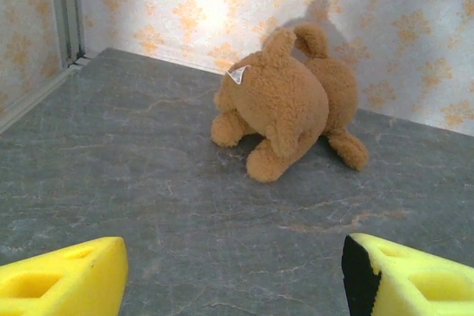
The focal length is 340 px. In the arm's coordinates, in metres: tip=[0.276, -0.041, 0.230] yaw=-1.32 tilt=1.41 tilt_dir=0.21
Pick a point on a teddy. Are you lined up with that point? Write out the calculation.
Teddy: pixel (274, 96)
Going straight down, the gripper lands: below the image
Gap right in the image ≈ 0.067 m
Gap up in the image ≈ 0.273 m
Image right, in the arm's axes = (cos(yaw), sin(yaw)) = (cos(-1.32), sin(-1.32)) = (0.248, -0.969)
Image up, in the arm's axes = (-sin(yaw), cos(yaw)) = (0.969, 0.248)
Move = gap right × image right + gap up × image up = 0.067 × (0.248, -0.969) + 0.273 × (0.969, 0.248) = (0.281, 0.003) m
Target = tip + move = (0.276, -0.041) + (0.281, 0.003) = (0.557, -0.038) m
Length of the move = √(0.281² + 0.003²) = 0.281 m
Lined up (within 0.02 m)? 0.281 ≥ 0.02, so no
